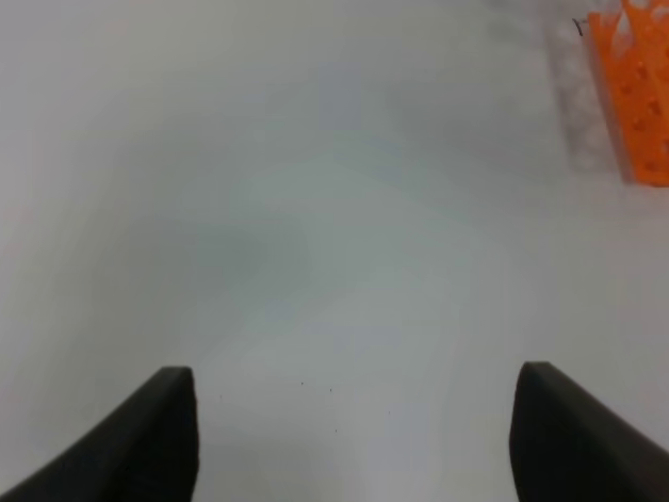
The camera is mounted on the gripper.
- What depth would a depth sensor at the camera report for the surface at (26, 420)? Give it in m. Answer in a sentence.
- The camera is 0.337 metres from the surface at (26, 420).
- what depth is the surface at (372, 101) at
Give it in m. Tell me briefly.
- Roughly 0.455 metres.
- Guess how far the surface at (326, 240) is from the lens. Give it in m. Tell me briefly.
- Approximately 0.396 metres.
- what is distance between the surface at (326, 240) and the surface at (267, 38)
Give it in m. Answer in a sentence.
- I get 0.180 metres.
- How far does the surface at (300, 232) lie from the point of view of this shot? Give it in m. Answer in a sentence.
- I'd estimate 0.399 metres.
